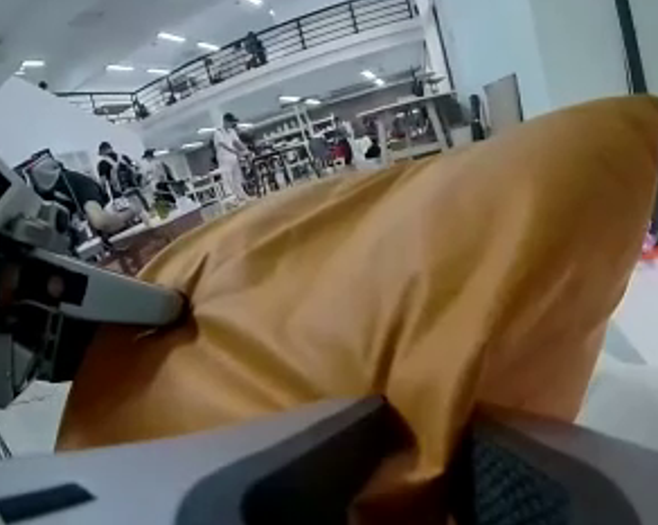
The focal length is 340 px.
<question>Can you measure the surface at x=652, y=34 to the surface at x=487, y=253, in centimetres?</question>
<answer>93.0 cm.</answer>
<question>How far does the camera sit from the surface at x=652, y=34, in centimetres?</question>
<answer>45.9 cm.</answer>
<question>Estimate the camera's range to the surface at x=526, y=86. Answer in centimetres.</question>
<answer>86.7 cm.</answer>
<question>For this image, is the surface at x=523, y=255 less than 5.6 cm away from the camera?</question>
<answer>No.</answer>
<question>What's the length of the vector from the surface at x=478, y=278 to the surface at x=638, y=300, in centimetres?</question>
<answer>84.1 cm.</answer>
<question>What's the camera depth reading for the surface at x=478, y=278, in centimetres?</question>
<answer>9.9 cm.</answer>
